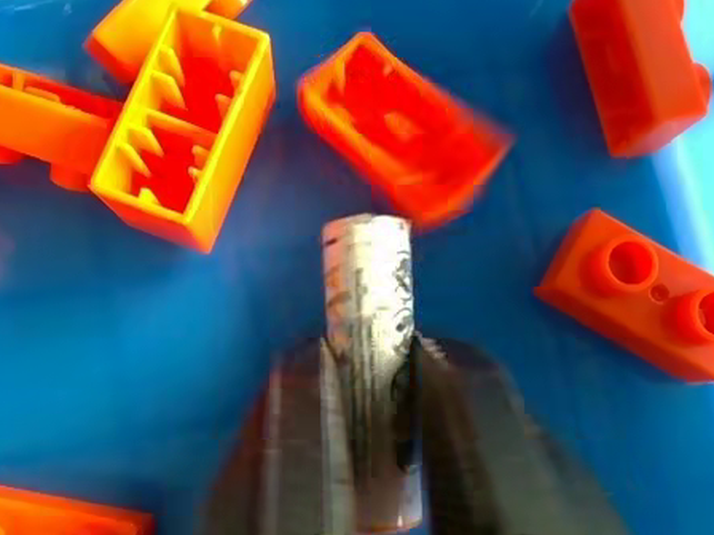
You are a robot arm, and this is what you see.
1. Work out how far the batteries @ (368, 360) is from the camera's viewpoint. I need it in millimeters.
94
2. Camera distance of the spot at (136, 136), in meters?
0.100
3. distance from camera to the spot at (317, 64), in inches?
5.0
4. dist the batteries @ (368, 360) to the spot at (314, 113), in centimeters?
4.6
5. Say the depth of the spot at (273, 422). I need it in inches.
2.8
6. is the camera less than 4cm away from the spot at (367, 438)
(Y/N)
N.
